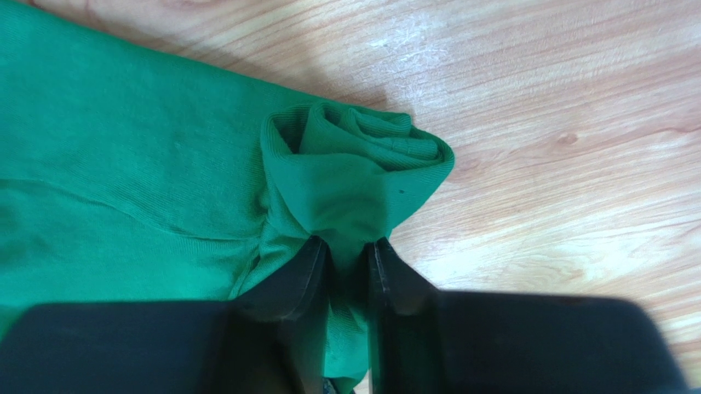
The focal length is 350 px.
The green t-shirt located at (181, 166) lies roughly 0.073 metres from the fingertips.
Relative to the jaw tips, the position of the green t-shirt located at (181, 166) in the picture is higher.
